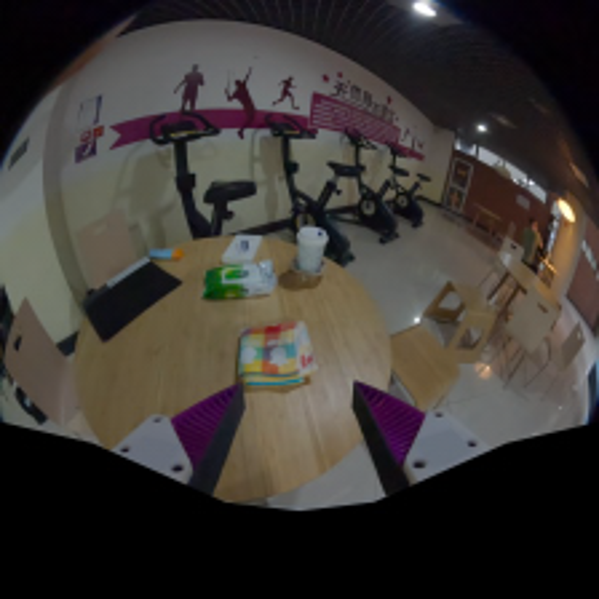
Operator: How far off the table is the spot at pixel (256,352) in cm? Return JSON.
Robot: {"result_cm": 4.3}
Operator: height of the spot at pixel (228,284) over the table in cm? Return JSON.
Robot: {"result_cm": 3.7}
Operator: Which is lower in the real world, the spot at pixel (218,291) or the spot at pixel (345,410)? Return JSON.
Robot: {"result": "spot at pixel (345,410)"}
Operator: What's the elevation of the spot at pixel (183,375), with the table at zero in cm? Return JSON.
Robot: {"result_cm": 0.0}
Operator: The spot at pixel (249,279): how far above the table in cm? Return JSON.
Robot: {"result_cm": 4.0}
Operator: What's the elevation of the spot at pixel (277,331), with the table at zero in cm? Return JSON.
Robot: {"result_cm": 5.3}
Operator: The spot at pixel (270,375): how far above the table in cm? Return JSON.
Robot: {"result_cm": 3.1}
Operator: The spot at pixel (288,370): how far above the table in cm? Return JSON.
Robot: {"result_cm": 4.2}
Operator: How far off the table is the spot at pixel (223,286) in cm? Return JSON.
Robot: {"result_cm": 3.2}
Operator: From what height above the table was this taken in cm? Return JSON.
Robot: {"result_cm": 42.7}
